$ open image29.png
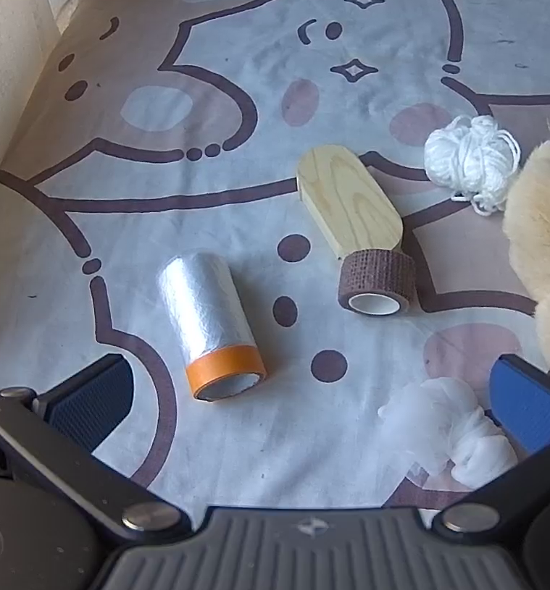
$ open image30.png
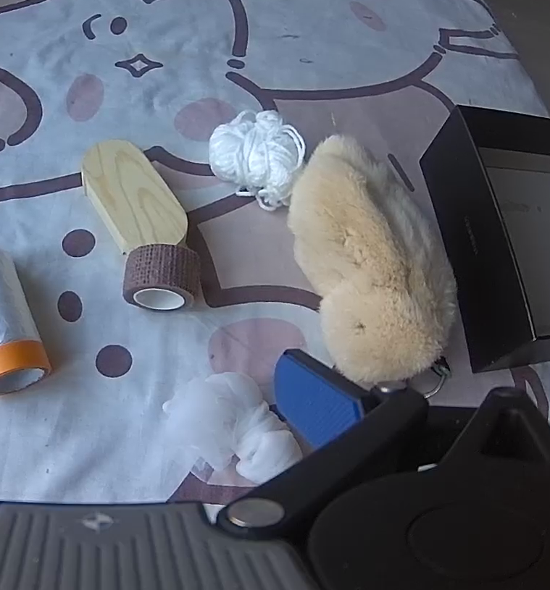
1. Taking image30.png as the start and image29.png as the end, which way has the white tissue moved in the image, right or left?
right
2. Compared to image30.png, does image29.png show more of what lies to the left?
yes
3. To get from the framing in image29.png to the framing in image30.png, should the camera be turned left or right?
right
